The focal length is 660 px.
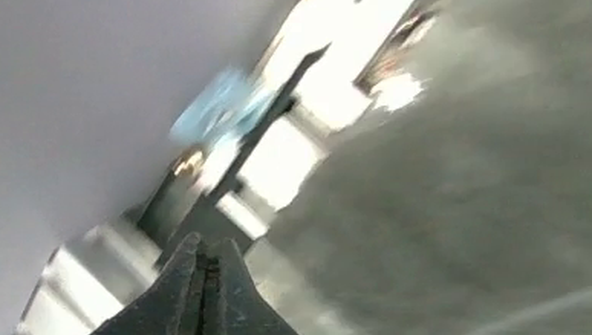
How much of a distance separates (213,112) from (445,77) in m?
0.087

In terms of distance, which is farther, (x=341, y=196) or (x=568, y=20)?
(x=341, y=196)

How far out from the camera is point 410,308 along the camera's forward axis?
0.154 meters

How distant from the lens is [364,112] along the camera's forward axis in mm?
145

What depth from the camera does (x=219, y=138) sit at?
0.217 m

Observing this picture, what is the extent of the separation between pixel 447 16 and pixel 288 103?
0.177 feet

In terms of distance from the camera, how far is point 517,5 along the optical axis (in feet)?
0.414

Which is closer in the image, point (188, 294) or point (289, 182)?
point (188, 294)

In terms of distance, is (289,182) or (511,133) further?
(289,182)

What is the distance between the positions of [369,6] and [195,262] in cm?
7.4

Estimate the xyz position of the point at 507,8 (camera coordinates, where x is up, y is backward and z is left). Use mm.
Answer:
(30, -127, -39)

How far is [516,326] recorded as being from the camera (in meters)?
0.144

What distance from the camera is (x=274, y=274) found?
0.546 ft

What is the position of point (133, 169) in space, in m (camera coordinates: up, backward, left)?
(-0.001, -0.200, 0.050)

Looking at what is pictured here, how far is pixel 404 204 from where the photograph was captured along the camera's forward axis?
147mm

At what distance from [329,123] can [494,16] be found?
0.053 meters

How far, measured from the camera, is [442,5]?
0.132 metres

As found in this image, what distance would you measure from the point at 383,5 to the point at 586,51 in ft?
0.159

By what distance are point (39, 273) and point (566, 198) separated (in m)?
0.150

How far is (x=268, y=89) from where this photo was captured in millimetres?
204

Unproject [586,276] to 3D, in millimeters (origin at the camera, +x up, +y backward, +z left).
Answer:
(-22, -135, -57)

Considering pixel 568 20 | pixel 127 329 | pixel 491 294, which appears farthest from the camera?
pixel 491 294

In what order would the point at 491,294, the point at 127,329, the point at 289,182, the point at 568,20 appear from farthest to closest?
the point at 289,182
the point at 491,294
the point at 568,20
the point at 127,329
